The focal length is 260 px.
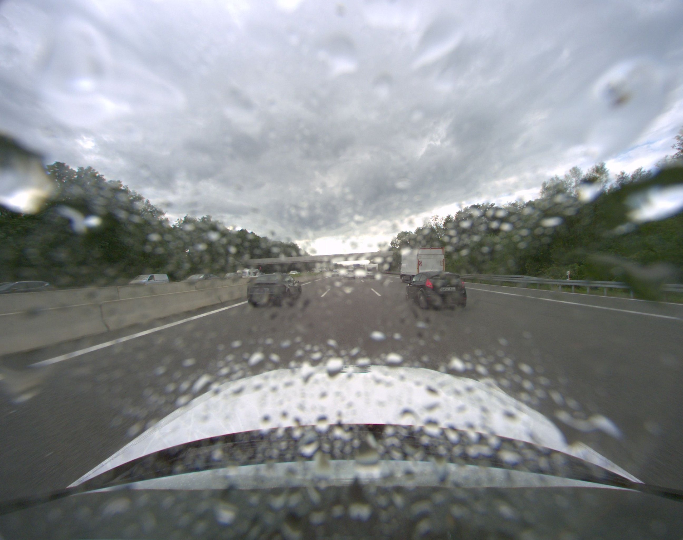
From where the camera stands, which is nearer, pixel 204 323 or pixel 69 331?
pixel 69 331

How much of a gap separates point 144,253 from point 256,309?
69.0 metres

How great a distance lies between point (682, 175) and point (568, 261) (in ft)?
35.2

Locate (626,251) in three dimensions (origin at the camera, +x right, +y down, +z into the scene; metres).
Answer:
(17.00, -1.00, 15.52)

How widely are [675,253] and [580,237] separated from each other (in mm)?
7189

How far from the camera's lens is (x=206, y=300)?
459 inches

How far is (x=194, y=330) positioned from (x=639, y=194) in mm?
28200

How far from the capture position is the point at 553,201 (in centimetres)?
2199

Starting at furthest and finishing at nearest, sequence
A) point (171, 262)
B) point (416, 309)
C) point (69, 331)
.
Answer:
point (171, 262)
point (416, 309)
point (69, 331)

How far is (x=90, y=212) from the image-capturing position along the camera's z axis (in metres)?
38.9

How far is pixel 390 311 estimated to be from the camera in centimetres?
916

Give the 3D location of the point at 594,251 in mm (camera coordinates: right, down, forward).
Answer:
(18606, -1271, 19170)

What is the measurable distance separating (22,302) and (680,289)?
2527cm

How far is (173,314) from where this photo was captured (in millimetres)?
9257

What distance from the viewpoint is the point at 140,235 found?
5415cm

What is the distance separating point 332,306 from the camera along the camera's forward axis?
10628 mm

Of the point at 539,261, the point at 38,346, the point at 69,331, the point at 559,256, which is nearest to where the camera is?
the point at 38,346

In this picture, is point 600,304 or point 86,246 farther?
point 86,246

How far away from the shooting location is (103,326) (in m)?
6.71

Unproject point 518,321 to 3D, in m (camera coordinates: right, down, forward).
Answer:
(4.74, 1.45, 7.02)

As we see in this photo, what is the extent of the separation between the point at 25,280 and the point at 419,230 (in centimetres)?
5614

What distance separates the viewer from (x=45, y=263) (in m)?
39.2

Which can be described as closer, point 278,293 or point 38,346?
point 38,346
